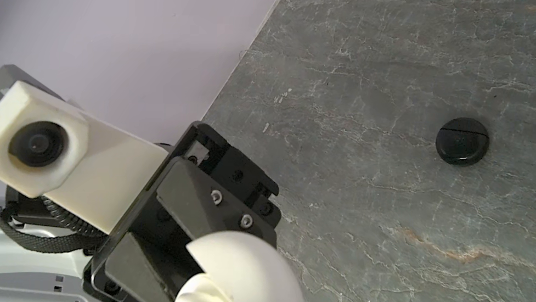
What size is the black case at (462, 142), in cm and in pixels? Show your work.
Actual span: about 4.8 cm
Opposite edges: (462, 117), (462, 165)
Span in pixels = 165 - 117 = 48 px
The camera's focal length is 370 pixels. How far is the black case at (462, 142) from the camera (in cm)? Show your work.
Distance from the camera = focal length * actual span / span in pixels = 370 * 4.8 / 48 = 37.0 cm
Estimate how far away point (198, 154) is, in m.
0.204
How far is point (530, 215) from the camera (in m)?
0.336
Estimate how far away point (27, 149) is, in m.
0.146
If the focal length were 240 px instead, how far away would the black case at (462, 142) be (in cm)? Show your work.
Distance from the camera = focal length * actual span / span in pixels = 240 * 4.8 / 48 = 24.0 cm
